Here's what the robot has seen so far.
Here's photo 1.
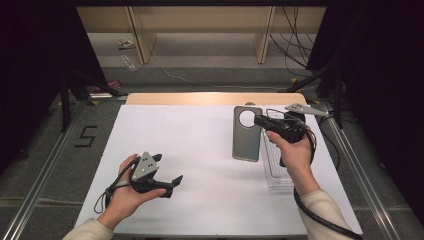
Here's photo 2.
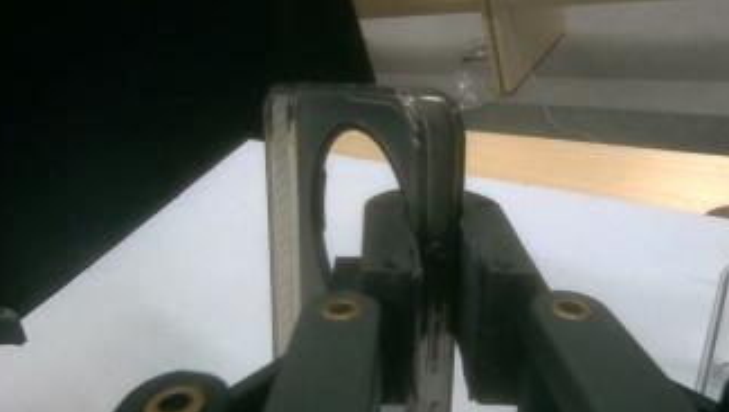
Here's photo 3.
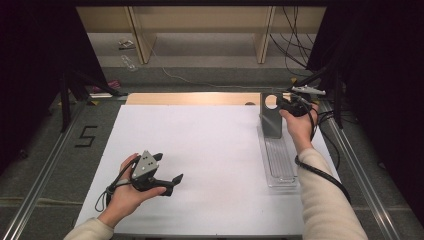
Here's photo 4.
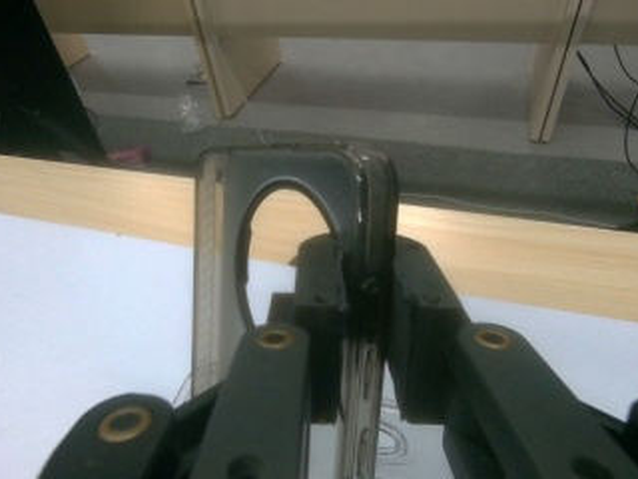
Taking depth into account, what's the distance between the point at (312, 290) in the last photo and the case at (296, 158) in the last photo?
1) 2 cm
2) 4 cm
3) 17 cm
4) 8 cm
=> 2) 4 cm
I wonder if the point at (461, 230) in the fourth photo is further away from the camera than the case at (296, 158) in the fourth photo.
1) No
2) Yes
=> 2) Yes
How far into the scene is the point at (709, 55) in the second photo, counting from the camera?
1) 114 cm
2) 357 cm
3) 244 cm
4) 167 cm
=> 4) 167 cm
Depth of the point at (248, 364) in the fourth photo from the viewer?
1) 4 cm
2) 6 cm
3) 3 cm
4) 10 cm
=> 2) 6 cm
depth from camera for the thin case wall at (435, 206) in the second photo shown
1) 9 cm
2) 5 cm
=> 1) 9 cm
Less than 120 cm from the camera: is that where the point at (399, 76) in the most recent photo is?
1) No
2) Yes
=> 1) No
